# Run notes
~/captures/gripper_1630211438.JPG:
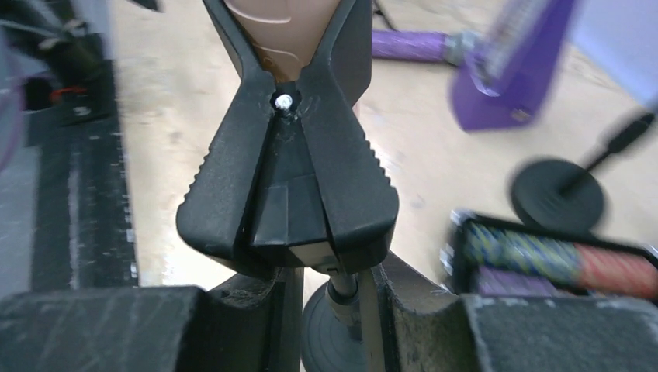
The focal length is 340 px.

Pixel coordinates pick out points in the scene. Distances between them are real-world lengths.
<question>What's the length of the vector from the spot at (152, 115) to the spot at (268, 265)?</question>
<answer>0.508 meters</answer>
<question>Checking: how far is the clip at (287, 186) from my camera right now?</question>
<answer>0.072 meters</answer>
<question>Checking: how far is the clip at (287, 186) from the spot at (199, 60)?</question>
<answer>0.563 meters</answer>
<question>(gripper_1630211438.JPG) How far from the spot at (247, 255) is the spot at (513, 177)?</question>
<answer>0.431 meters</answer>
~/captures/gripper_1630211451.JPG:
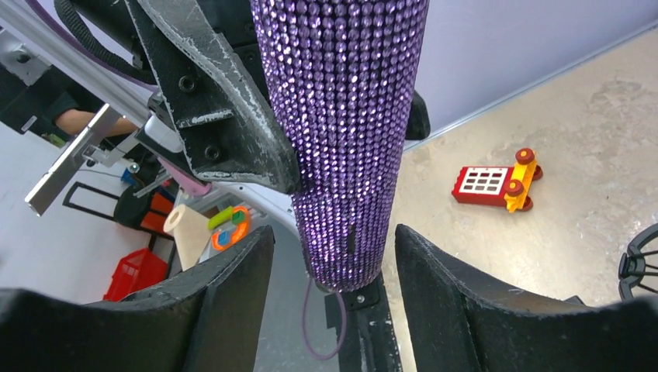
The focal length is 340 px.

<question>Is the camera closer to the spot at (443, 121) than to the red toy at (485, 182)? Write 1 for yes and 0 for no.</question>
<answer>0</answer>
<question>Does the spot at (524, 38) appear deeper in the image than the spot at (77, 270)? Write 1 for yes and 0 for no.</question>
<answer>0</answer>
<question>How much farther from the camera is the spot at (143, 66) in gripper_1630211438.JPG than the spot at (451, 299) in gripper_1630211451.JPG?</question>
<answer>0.466 meters</answer>
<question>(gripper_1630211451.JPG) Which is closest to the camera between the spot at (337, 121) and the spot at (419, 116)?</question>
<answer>The spot at (337, 121)</answer>
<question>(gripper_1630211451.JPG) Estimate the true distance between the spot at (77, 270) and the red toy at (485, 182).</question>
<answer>2.554 meters</answer>
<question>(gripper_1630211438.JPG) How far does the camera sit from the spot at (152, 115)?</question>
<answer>0.496 meters</answer>
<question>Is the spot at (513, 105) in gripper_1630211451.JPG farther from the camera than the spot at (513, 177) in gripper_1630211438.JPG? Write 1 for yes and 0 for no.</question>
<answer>1</answer>
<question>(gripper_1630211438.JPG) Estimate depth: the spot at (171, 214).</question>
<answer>0.418 meters</answer>
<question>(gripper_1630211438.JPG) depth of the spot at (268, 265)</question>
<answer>0.076 meters</answer>
